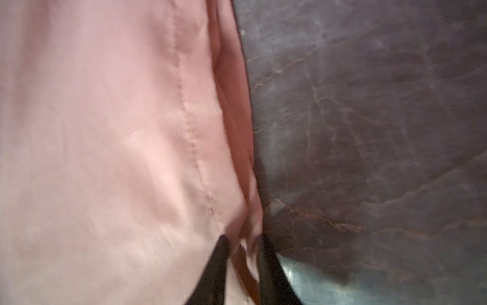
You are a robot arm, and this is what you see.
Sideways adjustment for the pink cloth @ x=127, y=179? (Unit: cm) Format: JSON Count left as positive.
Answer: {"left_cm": 6.4}
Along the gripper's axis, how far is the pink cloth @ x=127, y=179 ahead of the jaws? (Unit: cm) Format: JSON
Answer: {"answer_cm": 2.0}
